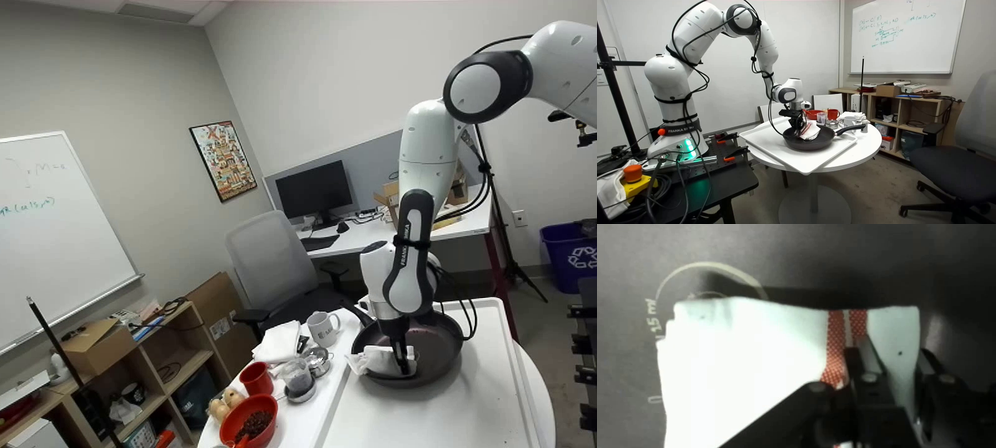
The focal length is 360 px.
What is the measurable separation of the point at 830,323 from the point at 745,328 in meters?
0.040

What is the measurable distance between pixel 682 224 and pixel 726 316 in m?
0.046

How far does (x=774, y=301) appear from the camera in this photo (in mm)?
183

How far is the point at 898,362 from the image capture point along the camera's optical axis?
0.146 meters

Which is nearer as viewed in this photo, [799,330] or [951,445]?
[951,445]

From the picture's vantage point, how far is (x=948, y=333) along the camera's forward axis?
6.97 inches

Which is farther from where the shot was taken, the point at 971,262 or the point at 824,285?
the point at 824,285

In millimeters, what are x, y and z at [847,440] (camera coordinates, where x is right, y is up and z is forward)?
(17, -36, 125)

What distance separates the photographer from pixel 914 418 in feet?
0.446

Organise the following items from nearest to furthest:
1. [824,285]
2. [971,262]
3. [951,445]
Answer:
[951,445] < [971,262] < [824,285]

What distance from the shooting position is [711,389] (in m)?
0.180

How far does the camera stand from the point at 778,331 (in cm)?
16.8

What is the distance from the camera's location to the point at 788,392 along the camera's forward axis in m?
0.170

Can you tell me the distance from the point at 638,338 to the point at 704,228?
7.0 centimetres

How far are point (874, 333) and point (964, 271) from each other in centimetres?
5.1

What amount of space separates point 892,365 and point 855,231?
0.065 m

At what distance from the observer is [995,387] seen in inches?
4.74

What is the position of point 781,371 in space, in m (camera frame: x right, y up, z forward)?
(-0.007, -0.017, 0.170)

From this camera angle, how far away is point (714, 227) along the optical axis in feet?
0.551

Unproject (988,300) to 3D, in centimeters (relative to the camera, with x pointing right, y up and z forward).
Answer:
(8.6, 1.6, 15.7)

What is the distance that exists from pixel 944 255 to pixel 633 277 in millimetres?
148

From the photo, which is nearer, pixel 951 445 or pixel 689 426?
pixel 951 445

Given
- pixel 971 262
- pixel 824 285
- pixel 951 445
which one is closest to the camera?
pixel 951 445
